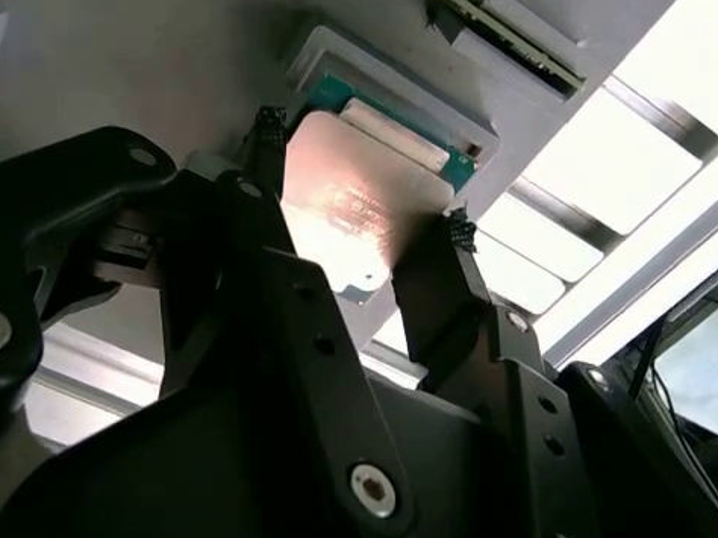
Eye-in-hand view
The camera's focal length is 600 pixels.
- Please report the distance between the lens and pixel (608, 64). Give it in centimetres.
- Depth: 16.0 centimetres.
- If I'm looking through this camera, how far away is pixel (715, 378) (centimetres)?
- I'd say 130.4 centimetres.
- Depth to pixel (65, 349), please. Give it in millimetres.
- I'd say 219 millimetres.
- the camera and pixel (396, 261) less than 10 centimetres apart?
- No.
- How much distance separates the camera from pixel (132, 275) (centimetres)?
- 10.3 centimetres or so.
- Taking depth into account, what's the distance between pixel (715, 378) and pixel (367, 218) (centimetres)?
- Best guess: 138.7 centimetres.
